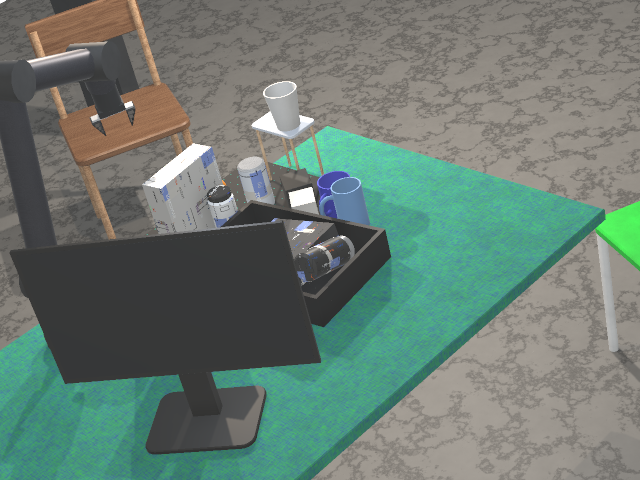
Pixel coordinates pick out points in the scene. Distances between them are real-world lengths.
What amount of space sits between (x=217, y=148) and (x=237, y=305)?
10.263 feet

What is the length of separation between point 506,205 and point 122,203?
8.491 feet

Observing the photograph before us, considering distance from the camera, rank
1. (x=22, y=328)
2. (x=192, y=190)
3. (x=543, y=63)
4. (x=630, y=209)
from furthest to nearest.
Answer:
(x=543, y=63) → (x=22, y=328) → (x=630, y=209) → (x=192, y=190)

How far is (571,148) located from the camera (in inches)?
187.11

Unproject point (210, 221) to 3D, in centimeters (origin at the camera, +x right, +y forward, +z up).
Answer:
(-25.7, 296.7, 4.3)

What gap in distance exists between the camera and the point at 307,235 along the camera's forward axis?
276.6 centimetres

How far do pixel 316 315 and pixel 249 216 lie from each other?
1.399 ft

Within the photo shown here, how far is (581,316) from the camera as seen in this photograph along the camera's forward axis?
3.935 m

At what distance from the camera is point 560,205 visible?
2.802 m

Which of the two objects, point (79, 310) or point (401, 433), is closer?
point (79, 310)

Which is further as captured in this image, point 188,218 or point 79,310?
point 188,218

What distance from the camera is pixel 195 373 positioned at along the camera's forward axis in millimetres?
2391

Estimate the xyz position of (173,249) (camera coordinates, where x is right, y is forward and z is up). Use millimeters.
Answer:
(-256, 2214, -17)

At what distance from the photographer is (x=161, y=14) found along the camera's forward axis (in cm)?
670.5

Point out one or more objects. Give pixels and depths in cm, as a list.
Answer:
- monitor [176,321]: 230.9 cm
- can [255,180]: 299.2 cm

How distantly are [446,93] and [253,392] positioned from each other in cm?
305.4

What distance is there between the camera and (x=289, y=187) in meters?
2.980

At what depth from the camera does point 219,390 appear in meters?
2.506
